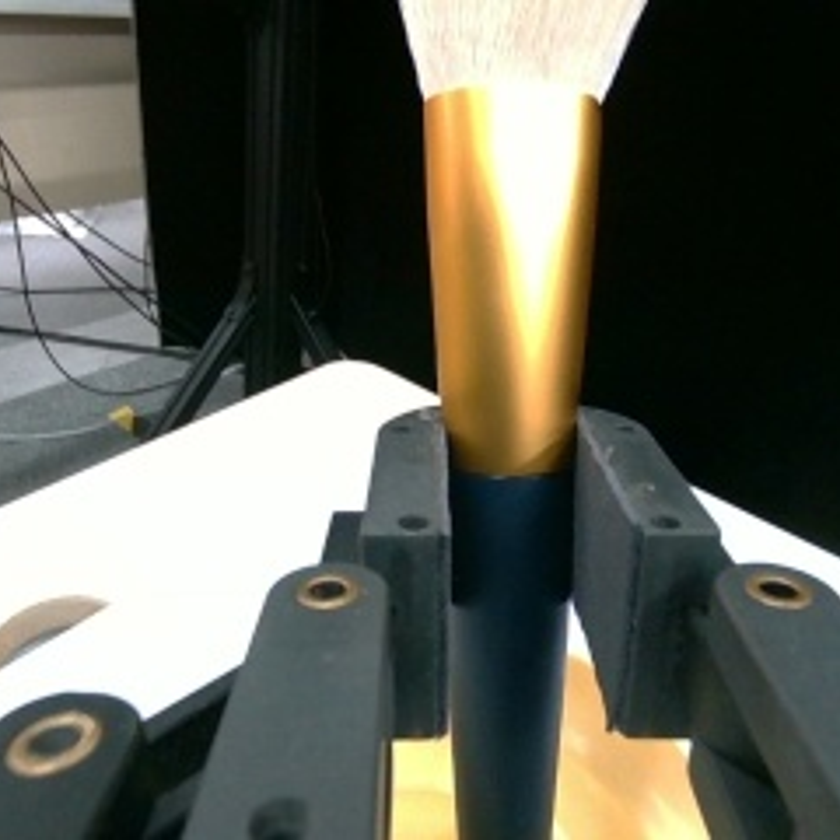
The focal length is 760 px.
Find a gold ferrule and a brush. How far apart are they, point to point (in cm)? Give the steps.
Gold ferrule: at (509, 134), depth ≈ 8.0 cm
Brush: at (512, 57), depth ≈ 7.9 cm
Offset in the image plane ≈ 0.8 cm
Depth offset = 8.0 − 7.9 = 0.1 cm
Total distance = √(offset in the image plane² + depth offset²) = √(0.8² + 0.1²) = 0.8 cm
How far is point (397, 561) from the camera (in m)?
0.07
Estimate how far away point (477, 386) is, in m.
0.09
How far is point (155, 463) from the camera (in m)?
0.38
